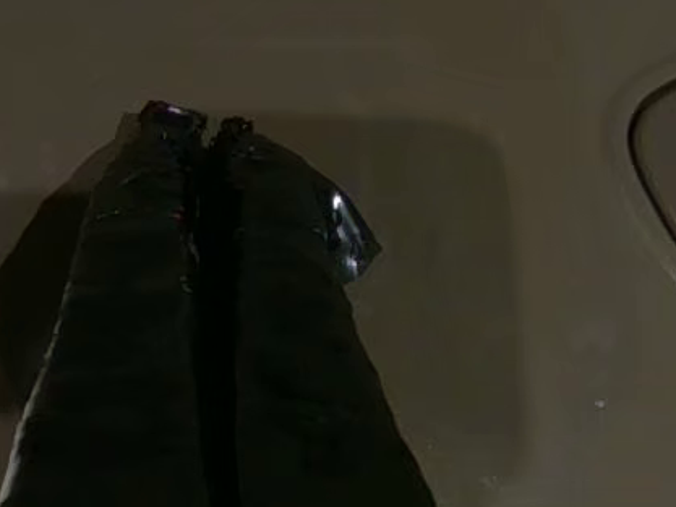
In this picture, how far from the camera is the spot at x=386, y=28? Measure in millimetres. 195 mm
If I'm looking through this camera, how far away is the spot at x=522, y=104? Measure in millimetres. 201 mm
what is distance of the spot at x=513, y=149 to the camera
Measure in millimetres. 198 mm
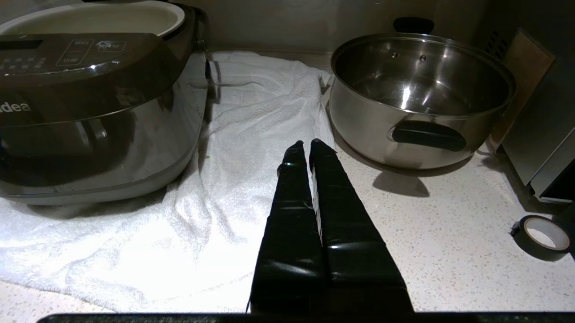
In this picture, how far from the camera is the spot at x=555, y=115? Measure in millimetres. 291 mm
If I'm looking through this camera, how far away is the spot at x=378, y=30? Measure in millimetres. 560 mm
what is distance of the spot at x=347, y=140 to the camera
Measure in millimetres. 374 mm
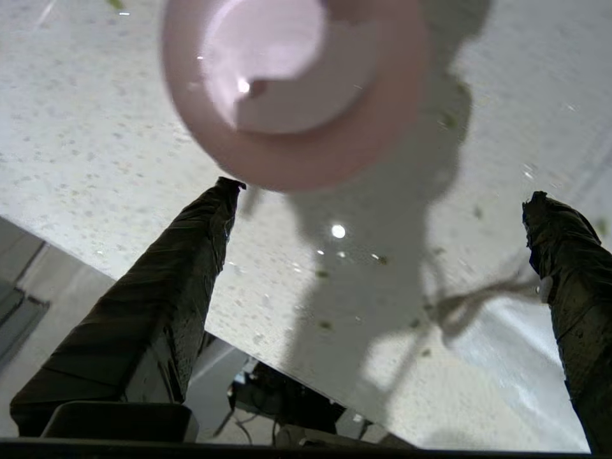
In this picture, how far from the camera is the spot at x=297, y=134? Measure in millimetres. 253 mm
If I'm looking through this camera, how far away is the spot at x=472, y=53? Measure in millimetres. 250 mm
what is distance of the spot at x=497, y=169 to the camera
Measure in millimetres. 283 mm
